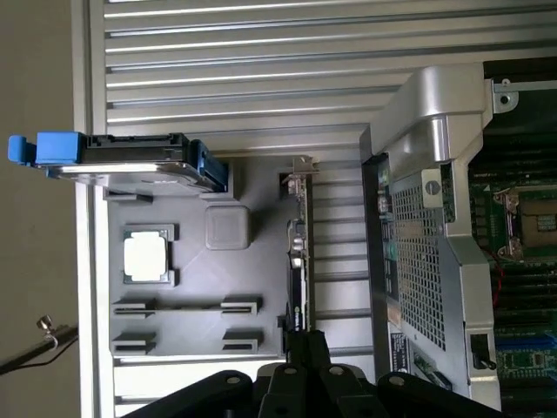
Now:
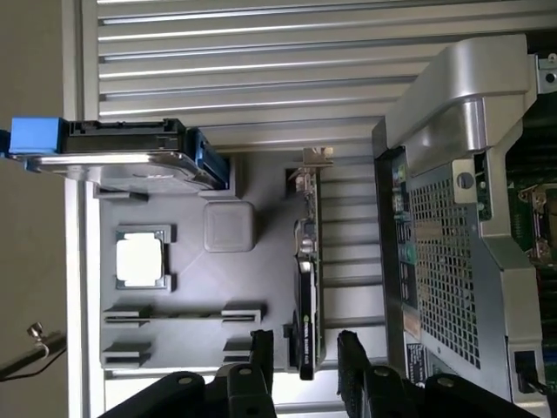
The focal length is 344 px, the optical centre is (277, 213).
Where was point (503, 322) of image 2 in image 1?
[461, 310]
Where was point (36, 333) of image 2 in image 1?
[45, 326]
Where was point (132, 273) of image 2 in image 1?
[138, 268]
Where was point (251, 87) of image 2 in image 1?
[249, 96]
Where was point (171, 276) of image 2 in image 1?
[175, 271]
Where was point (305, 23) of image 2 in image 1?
[299, 36]
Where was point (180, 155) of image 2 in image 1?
[184, 164]
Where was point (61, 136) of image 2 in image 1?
[80, 148]
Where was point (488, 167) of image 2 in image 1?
[453, 176]
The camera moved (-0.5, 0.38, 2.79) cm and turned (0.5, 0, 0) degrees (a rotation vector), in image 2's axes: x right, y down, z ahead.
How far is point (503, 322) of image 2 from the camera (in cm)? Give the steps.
Match in image 1: (461, 310)
Lens distortion: small
Without the rotation = (461, 310) rotated by (-0.5, 0, 0) degrees = (461, 313)
Disparity in x = 461 - 503 = -42 px
Pixels from centre = 461 - 277 = 184 px
Depth = (focal length * move right - pixels from centre * move ahead) / disparity = (344 * (-0.5) - 184 * 2.79) / (-42) = (-172 - 513.36) / (-42) = -685.36 / (-42) = 16.3 cm
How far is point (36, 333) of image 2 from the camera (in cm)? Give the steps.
Match in image 1: (45, 326)
Lens distortion: small
Without the rotation = (45, 326) rotated by (-0.5, 0, 0) degrees = (44, 329)
Disparity in x = 44 - 36 = 8 px, too small to triangulate
Depth by eye ≈ 51.8 cm
